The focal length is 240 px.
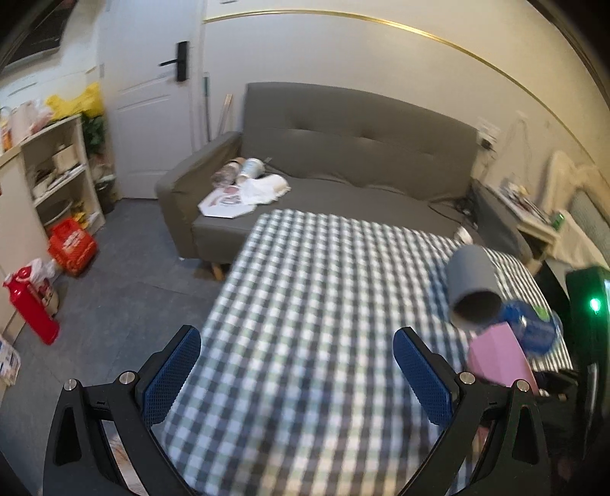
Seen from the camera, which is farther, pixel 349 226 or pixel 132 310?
pixel 132 310

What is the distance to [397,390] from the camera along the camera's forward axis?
0.175m

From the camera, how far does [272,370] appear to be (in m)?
0.188

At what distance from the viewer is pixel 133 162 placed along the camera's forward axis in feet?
4.152

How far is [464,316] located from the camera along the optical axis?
238mm

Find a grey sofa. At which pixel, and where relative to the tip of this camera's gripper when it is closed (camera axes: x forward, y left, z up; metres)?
(343, 153), offset (0.839, -0.214, 0.525)

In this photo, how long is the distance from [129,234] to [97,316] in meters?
0.601

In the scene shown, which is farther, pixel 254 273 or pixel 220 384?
pixel 254 273

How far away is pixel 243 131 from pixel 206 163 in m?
0.307

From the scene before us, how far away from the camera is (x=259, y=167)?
93.6cm

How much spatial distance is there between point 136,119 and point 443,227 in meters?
1.841

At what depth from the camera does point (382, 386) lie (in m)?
0.179

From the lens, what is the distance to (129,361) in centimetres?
63.3

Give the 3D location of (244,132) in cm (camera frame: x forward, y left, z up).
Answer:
(98.0, 24.7, 61.4)

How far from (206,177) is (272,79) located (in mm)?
611

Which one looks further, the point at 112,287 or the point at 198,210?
the point at 112,287

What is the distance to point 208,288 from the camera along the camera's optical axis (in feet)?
2.991

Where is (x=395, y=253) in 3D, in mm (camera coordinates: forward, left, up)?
(326, -147, 12)
